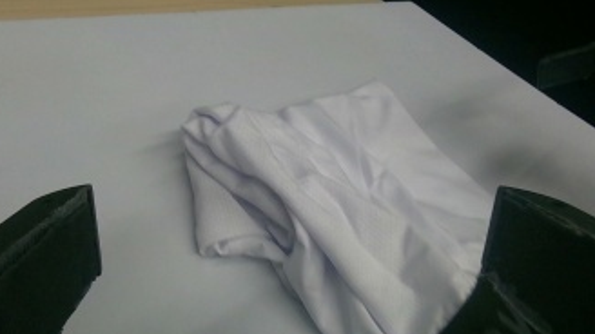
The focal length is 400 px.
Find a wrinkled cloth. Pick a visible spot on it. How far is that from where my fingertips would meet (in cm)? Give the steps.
Where the fingertips would meet: at (289, 198), depth ≈ 11.4 cm
Wrinkled cloth: at (334, 196), depth ≈ 20.0 cm
Forward = object depth - fingertip depth = 20.0 - 11.4 = 8.6 cm
Right of the fingertips ≈ 3.0 cm
Down from the fingertips ≈ 0.5 cm
Distance = √(forward² + right² + down²) = √(8.6² + 3.0² + 0.5²) = 9.1 cm
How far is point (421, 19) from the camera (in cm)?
55.1
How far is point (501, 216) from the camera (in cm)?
8.1
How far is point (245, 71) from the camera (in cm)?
31.5
